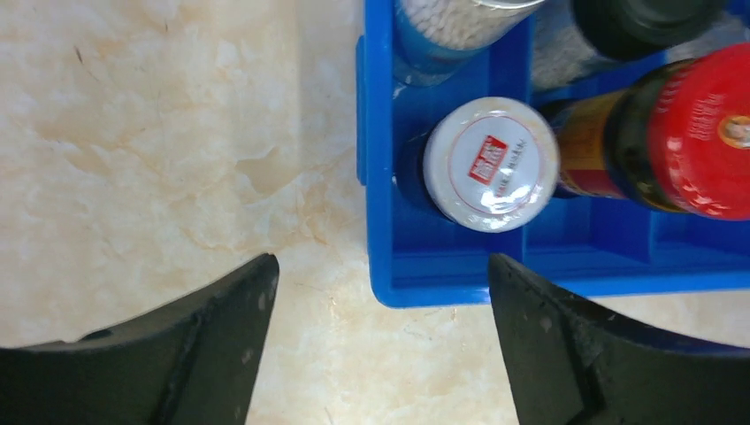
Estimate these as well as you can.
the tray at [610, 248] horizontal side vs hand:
Right
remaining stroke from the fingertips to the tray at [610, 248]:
6.9 centimeters
